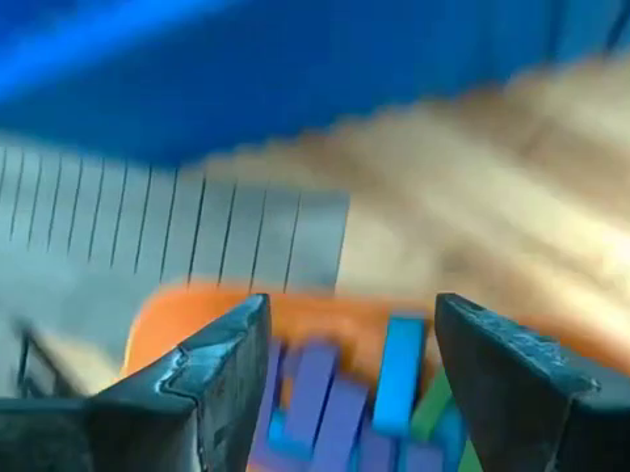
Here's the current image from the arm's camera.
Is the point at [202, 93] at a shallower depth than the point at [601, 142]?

Yes

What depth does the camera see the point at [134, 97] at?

22.2 centimetres

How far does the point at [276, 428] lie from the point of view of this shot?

32.4 centimetres

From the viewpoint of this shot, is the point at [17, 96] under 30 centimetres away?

Yes

